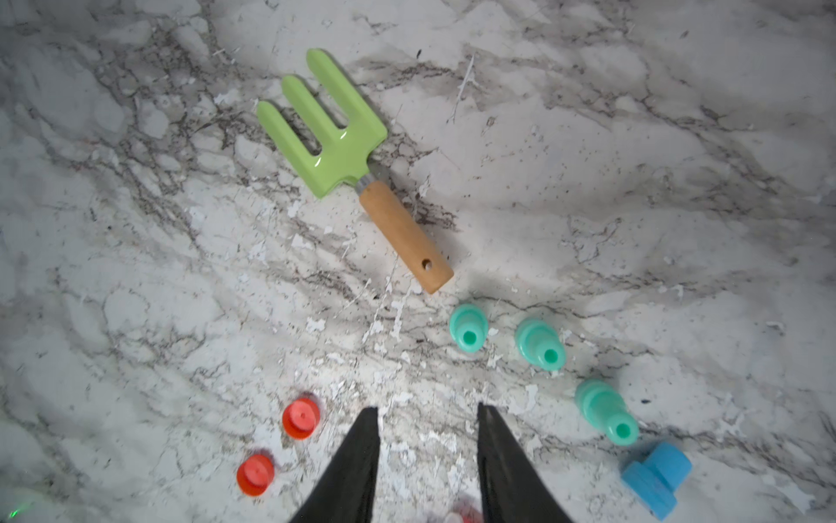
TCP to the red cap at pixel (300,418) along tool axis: 8.6 cm
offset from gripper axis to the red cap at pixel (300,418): Left: 9.3 cm and down: 11.3 cm
